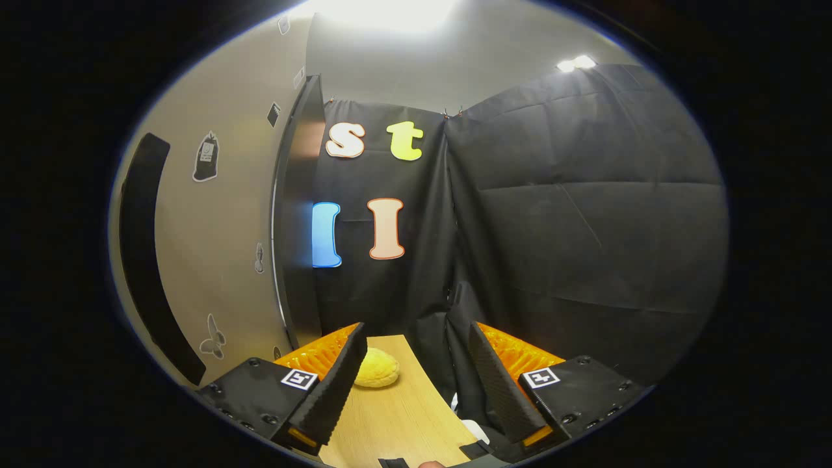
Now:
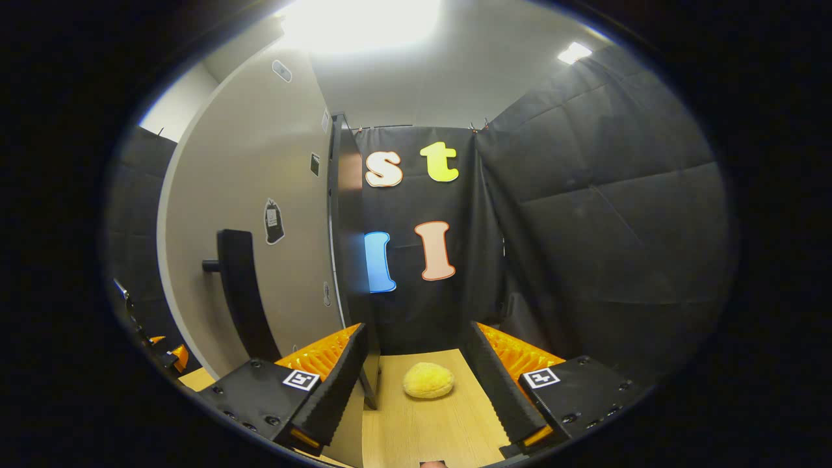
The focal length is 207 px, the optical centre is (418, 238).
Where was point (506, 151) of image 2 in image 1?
[475, 139]
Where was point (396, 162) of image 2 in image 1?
[360, 135]
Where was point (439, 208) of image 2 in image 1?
[396, 186]
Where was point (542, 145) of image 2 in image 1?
[514, 137]
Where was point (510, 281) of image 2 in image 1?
[459, 268]
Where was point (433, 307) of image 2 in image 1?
[377, 288]
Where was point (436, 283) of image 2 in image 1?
[383, 262]
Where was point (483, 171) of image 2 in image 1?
[447, 155]
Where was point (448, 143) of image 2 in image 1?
[417, 123]
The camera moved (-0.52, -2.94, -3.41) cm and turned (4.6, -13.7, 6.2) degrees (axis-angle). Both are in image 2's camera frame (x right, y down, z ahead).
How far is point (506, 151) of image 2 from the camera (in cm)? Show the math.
Same point in image 1: (475, 139)
Lens distortion: too large to triangulate
Depth by eye ≈ 80.4 cm
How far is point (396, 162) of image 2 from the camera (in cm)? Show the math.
Same point in image 1: (360, 135)
Lens distortion: too large to triangulate
Depth by eye ≈ 97.4 cm
